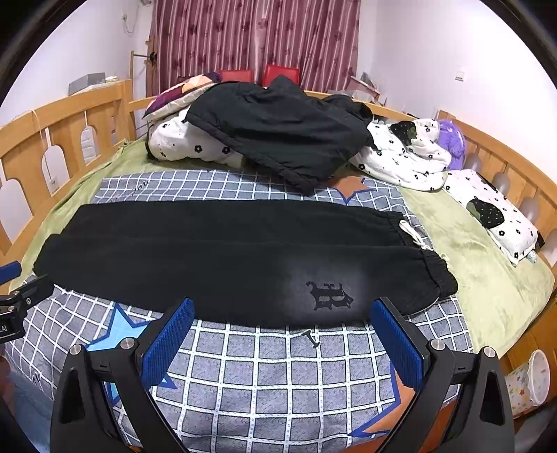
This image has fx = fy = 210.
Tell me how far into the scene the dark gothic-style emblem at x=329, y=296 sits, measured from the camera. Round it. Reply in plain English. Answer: Measured from the camera, the dark gothic-style emblem at x=329, y=296 is 31 cm away.
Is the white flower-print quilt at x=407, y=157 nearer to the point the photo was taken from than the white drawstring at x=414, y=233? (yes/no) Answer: no
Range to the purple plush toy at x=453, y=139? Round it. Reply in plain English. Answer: The purple plush toy at x=453, y=139 appears at a camera distance of 89 cm.
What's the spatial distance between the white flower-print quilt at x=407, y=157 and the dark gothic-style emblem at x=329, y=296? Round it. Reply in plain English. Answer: The actual distance between the white flower-print quilt at x=407, y=157 and the dark gothic-style emblem at x=329, y=296 is close to 90 cm.
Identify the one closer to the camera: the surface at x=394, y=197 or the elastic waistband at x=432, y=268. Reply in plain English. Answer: Between the surface at x=394, y=197 and the elastic waistband at x=432, y=268, the lens is nearest to the elastic waistband at x=432, y=268.
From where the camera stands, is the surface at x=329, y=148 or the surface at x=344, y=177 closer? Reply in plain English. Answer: In the comparison between the surface at x=329, y=148 and the surface at x=344, y=177, the closer to the camera is the surface at x=329, y=148.
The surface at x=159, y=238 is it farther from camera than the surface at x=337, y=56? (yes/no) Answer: no
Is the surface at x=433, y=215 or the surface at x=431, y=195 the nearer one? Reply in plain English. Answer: Checking the surface at x=433, y=215 against the surface at x=431, y=195, the one with less depth is the surface at x=433, y=215.
